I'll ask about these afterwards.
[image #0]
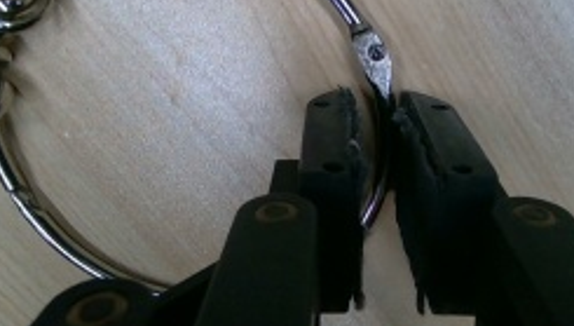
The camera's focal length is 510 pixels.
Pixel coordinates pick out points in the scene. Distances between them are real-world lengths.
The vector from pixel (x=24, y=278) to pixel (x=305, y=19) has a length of 9.2 cm.
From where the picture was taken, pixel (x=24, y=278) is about 13.1 cm away.
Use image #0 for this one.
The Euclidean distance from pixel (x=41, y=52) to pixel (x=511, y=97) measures 9.8 cm.
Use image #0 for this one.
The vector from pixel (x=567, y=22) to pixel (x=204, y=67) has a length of 7.4 cm.
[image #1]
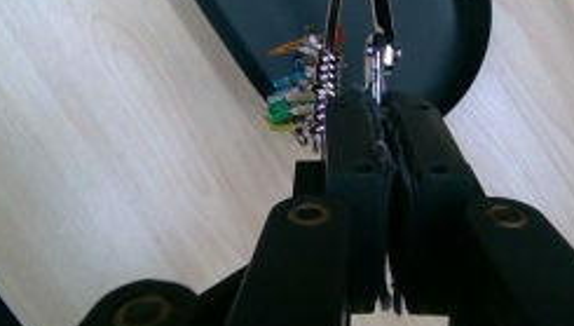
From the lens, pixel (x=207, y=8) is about 30.6 cm away.
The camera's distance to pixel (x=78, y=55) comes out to 30.9 cm.
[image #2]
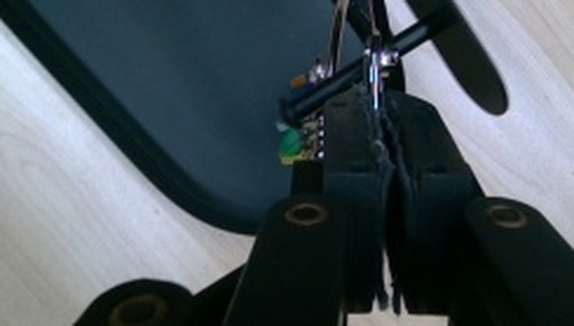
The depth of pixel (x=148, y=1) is 29.7 cm.
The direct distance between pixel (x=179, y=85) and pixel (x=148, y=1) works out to 5.2 cm.
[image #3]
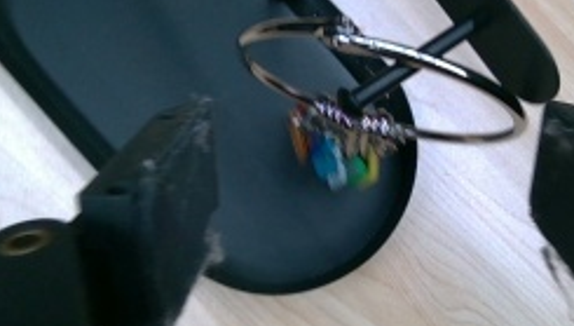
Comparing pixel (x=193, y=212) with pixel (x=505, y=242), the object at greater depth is pixel (x=505, y=242).
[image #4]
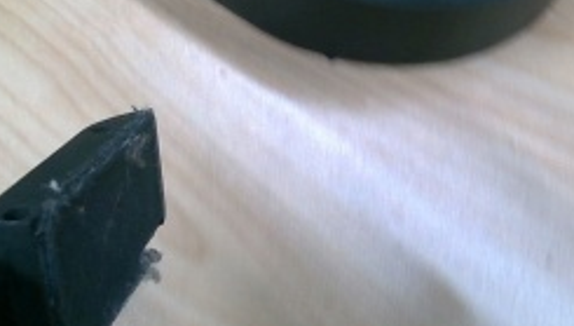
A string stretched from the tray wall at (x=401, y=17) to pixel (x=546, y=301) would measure 8.2 cm.
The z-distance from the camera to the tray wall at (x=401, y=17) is 13.0 cm.
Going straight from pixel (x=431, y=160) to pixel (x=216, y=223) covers 6.1 cm.
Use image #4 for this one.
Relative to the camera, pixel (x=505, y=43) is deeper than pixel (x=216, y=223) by 2.2 cm.
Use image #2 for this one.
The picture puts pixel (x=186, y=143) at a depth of 30.6 cm.
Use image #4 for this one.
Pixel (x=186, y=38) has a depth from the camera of 15.7 cm.
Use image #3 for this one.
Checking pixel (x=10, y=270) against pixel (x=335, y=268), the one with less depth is pixel (x=10, y=270).
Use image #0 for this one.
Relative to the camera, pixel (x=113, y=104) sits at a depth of 11.2 cm.
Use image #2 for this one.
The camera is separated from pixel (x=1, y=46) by 30.1 cm.
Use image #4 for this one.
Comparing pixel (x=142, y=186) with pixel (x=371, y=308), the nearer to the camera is pixel (x=142, y=186).
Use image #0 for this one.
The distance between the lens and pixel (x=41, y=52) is 10.9 cm.
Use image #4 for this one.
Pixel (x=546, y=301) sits 12.7 cm from the camera.
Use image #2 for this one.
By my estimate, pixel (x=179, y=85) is 30.2 cm from the camera.
